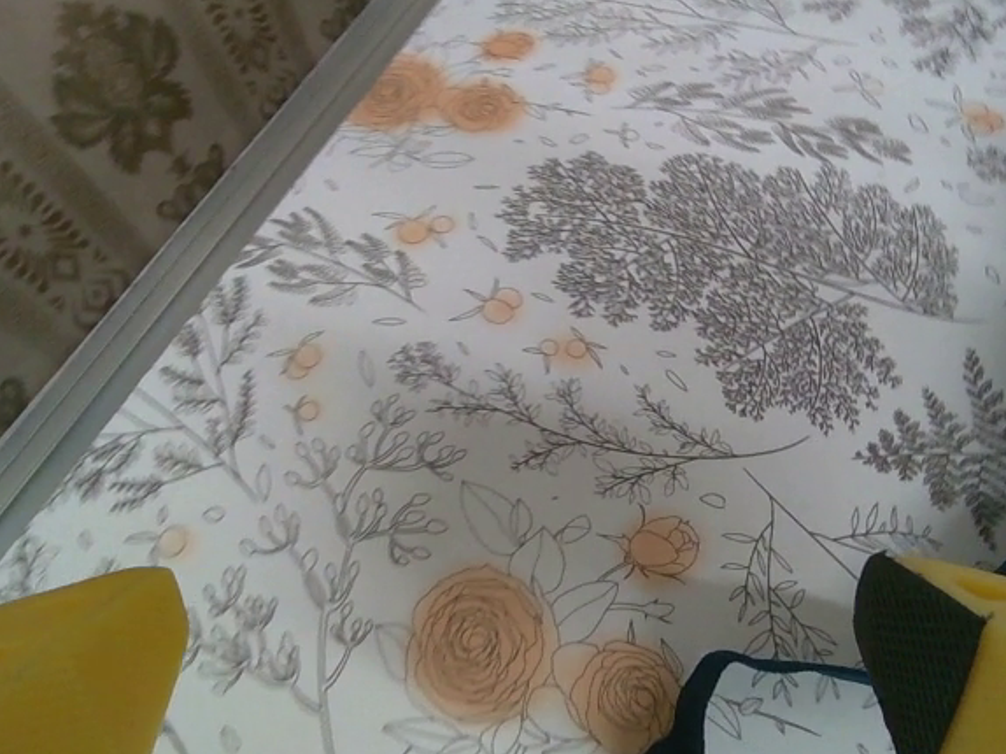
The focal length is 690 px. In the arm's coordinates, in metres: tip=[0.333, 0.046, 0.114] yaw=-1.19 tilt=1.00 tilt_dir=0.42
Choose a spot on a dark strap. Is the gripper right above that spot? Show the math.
Dark strap: pixel (693, 709)
Going straight down, the gripper lands at: (545, 673)
Error right in the picture ≈ 0.037 m
Error up in the picture ≈ -0.008 m
Picture right, in the arm's axes = (cos(yaw), sin(yaw)) = (cos(-1.19), sin(-1.19)) = (0.372, -0.928)
Picture up, in the arm's axes = (-sin(yaw), cos(yaw)) = (0.928, 0.372)
Move = error right × picture right + error up × picture up = 0.037 × (0.372, -0.928) + (-0.008) × (0.928, 0.372) = (0.006, -0.037) m
Goal = tip + move = (0.333, 0.046) + (0.006, -0.037) = (0.339, 0.009) m
Length of the move = √(0.006² + (-0.037)²) = 0.037 m
Lined up (within 0.02 m)? 0.037 ≥ 0.02, so no
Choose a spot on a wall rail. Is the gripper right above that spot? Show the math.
Wall rail: pixel (207, 256)
Going straight down, the gripper lands at: (545, 673)
Error right in the picture ≈ -0.125 m
Error up in the picture ≈ 0.147 m
Picture right, in the arm's axes = (cos(yaw), sin(yaw)) = (cos(-1.19), sin(-1.19)) = (0.372, -0.928)
Picture up, in the arm's axes = (-sin(yaw), cos(yaw)) = (0.928, 0.372)
Move = error right × picture right + error up × picture up = -0.125 × (0.372, -0.928) + 0.147 × (0.928, 0.372) = (0.090, 0.171) m
Goal = tip + move = (0.333, 0.046) + (0.090, 0.171) = (0.423, 0.217) m
Length of the move = √(0.090² + 0.171²) = 0.193 m
Lined up (within 0.02 m)? 0.193 ≥ 0.02, so no
